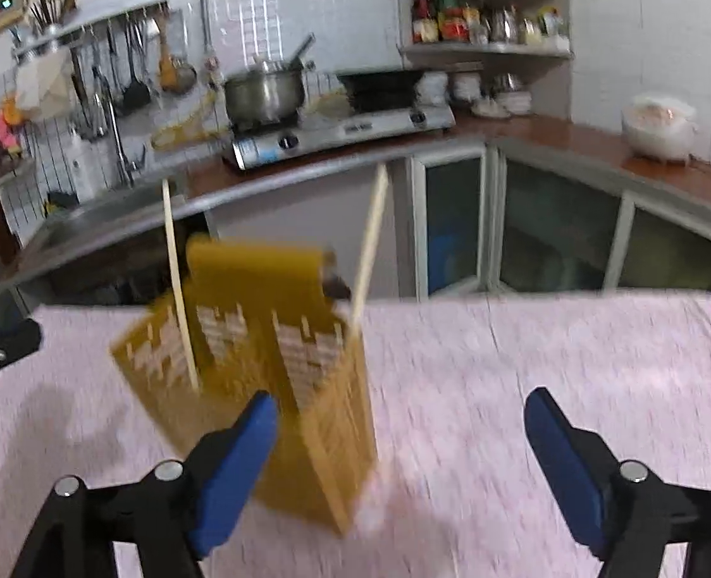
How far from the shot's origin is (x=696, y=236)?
65.5cm

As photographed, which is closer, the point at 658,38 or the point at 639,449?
the point at 639,449

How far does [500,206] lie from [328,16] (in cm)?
102.0

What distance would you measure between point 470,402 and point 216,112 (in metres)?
1.364

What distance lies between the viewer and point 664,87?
936 mm

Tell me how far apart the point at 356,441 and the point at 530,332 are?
231mm

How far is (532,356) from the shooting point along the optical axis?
34.0 centimetres

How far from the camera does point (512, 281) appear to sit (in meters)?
1.378

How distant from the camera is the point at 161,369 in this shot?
0.251m

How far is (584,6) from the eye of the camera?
3.476ft

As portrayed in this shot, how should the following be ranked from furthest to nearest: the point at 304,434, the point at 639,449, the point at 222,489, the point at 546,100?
the point at 546,100, the point at 639,449, the point at 304,434, the point at 222,489

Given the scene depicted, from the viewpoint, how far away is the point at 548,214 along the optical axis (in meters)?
1.119

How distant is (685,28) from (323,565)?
5.472 ft

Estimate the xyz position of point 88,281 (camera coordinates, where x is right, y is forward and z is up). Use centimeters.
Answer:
(-71.6, 86.3, 1.8)

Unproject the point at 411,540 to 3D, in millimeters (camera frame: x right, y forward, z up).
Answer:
(33, 219, -168)

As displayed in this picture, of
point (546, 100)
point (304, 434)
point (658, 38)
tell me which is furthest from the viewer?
point (546, 100)

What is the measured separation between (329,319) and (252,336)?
0.062 metres

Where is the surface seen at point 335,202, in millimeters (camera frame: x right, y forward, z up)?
(-60, 1119, 251)

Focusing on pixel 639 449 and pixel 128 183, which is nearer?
pixel 639 449

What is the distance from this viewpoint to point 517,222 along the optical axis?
1.253 metres

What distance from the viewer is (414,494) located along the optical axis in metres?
0.249

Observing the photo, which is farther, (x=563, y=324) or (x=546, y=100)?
(x=546, y=100)

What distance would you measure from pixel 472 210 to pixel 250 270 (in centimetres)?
120.9
